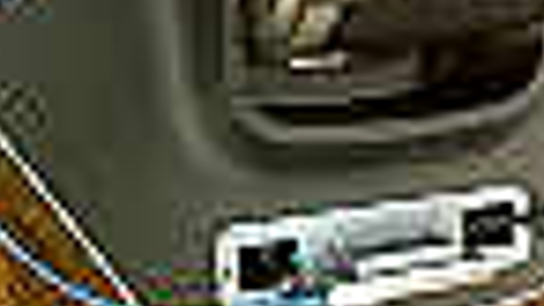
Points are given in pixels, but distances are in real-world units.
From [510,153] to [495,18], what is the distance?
13.0 centimetres

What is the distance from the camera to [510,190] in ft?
1.62

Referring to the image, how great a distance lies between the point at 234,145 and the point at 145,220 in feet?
0.22

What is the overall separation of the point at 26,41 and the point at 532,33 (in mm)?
290

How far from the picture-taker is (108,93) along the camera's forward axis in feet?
1.21

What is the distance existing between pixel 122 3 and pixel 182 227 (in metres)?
0.13

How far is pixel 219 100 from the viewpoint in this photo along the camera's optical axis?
1.272ft

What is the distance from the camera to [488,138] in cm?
48.3

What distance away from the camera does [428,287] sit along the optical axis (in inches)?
17.22

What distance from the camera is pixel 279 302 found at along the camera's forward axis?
1.340ft

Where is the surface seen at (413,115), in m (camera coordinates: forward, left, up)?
(0.436, -0.083, 0.022)

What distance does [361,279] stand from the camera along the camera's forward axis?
42.3 cm

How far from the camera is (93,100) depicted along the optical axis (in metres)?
0.37

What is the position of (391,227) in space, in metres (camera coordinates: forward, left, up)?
(0.454, -0.074, -0.049)

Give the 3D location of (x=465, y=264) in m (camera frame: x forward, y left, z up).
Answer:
(0.447, -0.117, -0.070)

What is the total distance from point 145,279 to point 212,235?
48 mm

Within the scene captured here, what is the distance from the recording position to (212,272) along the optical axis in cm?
40.6

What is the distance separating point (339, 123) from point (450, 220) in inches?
4.46
